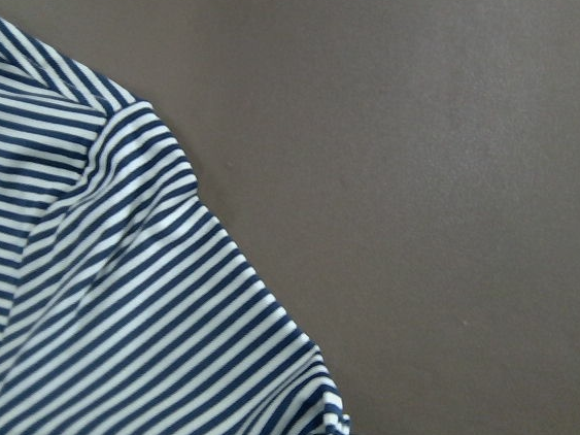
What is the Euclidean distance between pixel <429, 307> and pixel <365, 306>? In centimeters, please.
2.3
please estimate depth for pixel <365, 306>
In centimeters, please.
17.7
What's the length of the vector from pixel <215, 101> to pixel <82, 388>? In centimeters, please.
12.1
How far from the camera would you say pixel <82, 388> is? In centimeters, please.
17.3
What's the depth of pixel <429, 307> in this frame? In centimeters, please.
17.4
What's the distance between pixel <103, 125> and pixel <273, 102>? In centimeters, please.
7.0
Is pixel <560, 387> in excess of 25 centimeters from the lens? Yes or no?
No.
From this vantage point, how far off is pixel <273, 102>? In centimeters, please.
19.7
